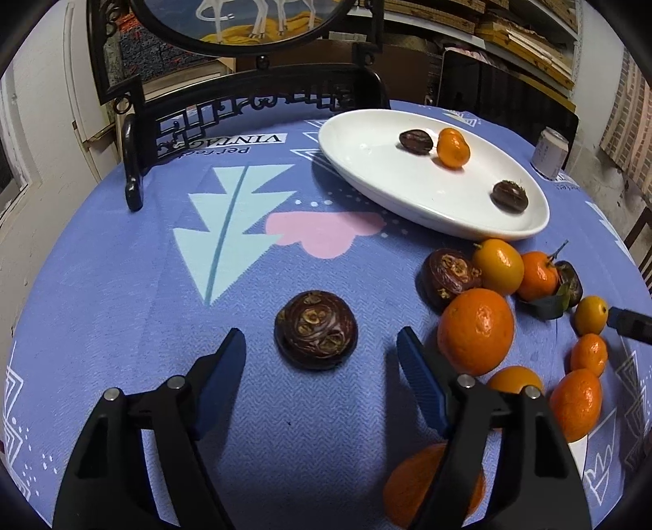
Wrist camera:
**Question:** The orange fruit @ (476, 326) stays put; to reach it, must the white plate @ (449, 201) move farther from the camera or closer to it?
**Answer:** closer

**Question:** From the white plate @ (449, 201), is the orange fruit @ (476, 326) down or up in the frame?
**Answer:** down

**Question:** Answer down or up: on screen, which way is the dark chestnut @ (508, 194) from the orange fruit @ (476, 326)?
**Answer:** up

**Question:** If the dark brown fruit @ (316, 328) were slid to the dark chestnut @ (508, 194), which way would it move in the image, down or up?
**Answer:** up

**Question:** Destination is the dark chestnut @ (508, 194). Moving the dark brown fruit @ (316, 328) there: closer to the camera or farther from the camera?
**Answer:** farther

